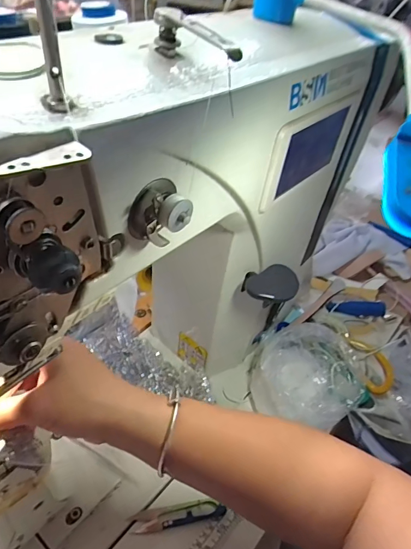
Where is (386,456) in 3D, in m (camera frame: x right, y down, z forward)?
(0.262, 0.264, 0.579)

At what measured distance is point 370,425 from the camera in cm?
54.2

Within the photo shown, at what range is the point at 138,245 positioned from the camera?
25.7cm

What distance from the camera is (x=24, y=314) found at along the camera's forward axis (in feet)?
0.710

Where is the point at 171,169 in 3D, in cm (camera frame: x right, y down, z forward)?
(-2.0, -6.2, 24.4)

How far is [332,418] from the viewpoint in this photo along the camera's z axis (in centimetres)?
47.2

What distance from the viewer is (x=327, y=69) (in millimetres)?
314

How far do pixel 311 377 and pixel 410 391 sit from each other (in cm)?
15.6

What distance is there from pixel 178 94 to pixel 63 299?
132 millimetres

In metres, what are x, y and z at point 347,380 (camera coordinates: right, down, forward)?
(0.187, 0.139, 0.526)

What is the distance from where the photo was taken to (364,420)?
0.542 m

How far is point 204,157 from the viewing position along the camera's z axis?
258 millimetres

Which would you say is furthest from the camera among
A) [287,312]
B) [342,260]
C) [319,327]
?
[342,260]

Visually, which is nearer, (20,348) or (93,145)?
(93,145)

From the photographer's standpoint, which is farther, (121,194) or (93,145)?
(121,194)

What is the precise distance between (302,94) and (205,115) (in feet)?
0.391

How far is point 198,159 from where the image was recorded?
254mm

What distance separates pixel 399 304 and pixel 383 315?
8.6 cm

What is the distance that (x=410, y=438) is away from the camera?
54.5cm

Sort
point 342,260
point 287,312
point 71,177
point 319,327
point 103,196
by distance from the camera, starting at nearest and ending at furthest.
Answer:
point 71,177 → point 103,196 → point 319,327 → point 287,312 → point 342,260

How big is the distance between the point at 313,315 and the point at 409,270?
271mm

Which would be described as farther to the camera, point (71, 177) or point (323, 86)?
point (323, 86)

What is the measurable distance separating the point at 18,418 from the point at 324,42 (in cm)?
36.8
